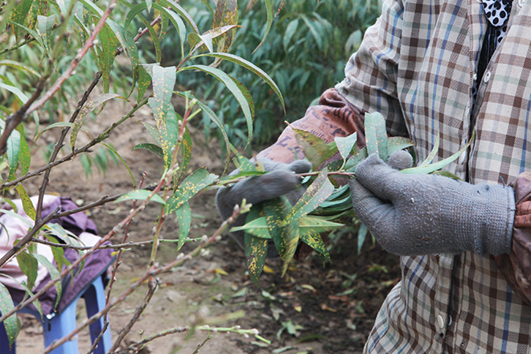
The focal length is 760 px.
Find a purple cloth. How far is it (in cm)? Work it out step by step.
Pixel: (72, 255)
Opposite edges: (55, 311), (84, 214)
Span in the image = √((84 − 55)² + (311 − 214)²) = 101 px
Actual span ≈ 19.8 cm
Depth = focal length × actual span ÷ span in the image = 760 × 19.8 ÷ 101 = 149.0 cm
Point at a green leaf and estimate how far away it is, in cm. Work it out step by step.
Pixel: (302, 226)
Opposite edges: (232, 229), (343, 224)
Span in the image = √((343 − 232)² + (229 − 224)²) = 111 px
Actual span ≈ 11.9 cm
Depth = focal length × actual span ÷ span in the image = 760 × 11.9 ÷ 111 = 81.5 cm
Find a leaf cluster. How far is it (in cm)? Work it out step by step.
Pixel: (323, 195)
Opposite edges: (247, 251), (471, 140)
Span in the image = √((471 − 247)² + (251 − 140)²) = 250 px
Actual span ≈ 26.9 cm
Depth = focal length × actual span ÷ span in the image = 760 × 26.9 ÷ 250 = 81.8 cm
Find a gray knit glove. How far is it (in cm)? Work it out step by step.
Pixel: (432, 211)
Opposite edges: (351, 195), (511, 228)
Span in the image = √((511 − 351)² + (228 − 195)²) = 163 px
Actual span ≈ 17.2 cm
Depth = focal length × actual span ÷ span in the image = 760 × 17.2 ÷ 163 = 80.2 cm
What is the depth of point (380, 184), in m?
0.803
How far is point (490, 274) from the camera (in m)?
0.843
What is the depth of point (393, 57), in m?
0.992
